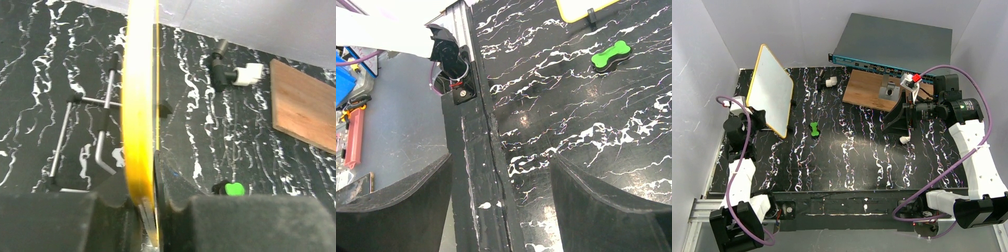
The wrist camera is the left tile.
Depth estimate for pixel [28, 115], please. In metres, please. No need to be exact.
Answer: 0.32 m
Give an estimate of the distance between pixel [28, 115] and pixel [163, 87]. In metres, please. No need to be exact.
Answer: 0.24 m
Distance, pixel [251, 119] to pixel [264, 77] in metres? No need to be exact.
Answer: 0.15 m
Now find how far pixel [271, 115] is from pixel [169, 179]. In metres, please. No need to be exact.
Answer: 0.47 m
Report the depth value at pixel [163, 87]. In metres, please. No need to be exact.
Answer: 0.44 m
